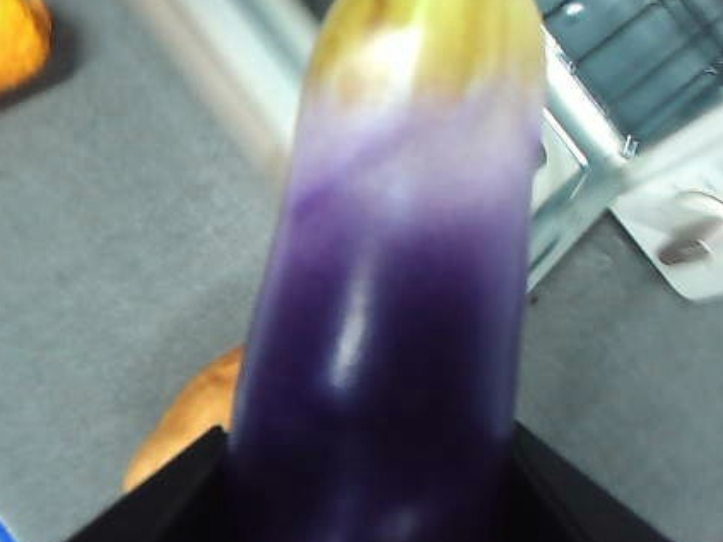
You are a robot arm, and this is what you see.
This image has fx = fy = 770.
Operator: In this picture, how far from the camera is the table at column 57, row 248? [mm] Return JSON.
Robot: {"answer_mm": 350}
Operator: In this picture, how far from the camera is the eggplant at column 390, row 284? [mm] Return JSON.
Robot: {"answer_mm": 90}
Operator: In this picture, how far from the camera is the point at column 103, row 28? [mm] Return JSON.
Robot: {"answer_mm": 374}
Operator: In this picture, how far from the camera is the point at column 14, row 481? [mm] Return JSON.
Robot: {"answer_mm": 328}
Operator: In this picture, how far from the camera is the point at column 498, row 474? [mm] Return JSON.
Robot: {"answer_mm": 96}
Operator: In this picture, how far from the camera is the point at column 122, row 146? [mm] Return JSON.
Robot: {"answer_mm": 365}
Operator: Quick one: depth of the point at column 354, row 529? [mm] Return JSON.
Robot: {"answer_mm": 87}
